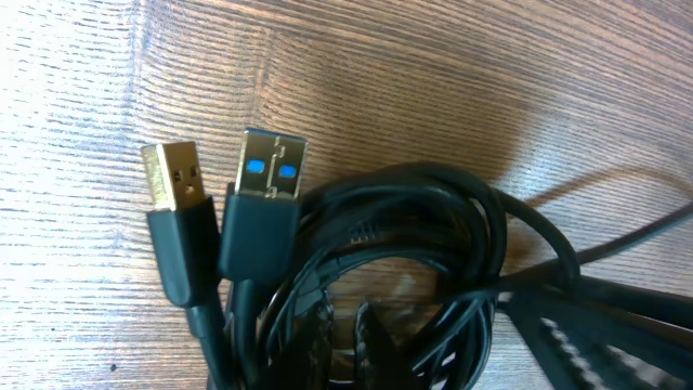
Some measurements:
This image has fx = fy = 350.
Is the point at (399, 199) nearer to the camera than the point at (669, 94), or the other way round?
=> It looks like the point at (399, 199) is nearer.
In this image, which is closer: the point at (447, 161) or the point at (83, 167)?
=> I'd say the point at (83, 167).
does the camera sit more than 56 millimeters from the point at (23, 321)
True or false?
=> true
